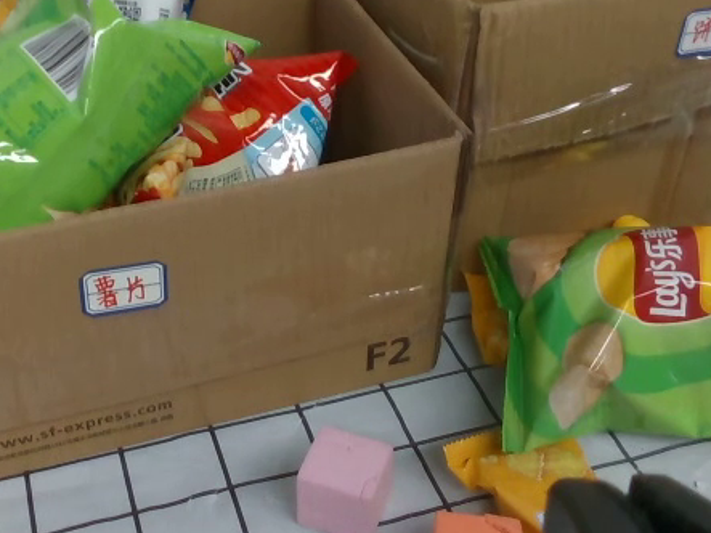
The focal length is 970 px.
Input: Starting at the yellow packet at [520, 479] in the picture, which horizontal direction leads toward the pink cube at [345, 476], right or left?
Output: Left.
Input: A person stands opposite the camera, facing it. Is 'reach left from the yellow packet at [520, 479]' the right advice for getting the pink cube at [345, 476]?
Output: No.
